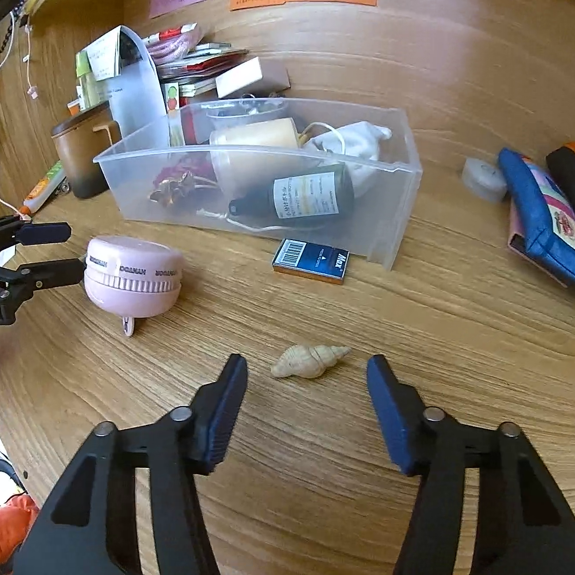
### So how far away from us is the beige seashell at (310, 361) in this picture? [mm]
Its depth is about 129mm.

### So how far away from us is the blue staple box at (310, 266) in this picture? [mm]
Its depth is about 176mm.

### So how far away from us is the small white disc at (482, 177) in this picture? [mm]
Its depth is about 252mm.

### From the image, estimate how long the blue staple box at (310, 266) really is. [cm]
Roughly 4.9cm.

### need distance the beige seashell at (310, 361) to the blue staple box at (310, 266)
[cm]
Looks like 6.9cm.

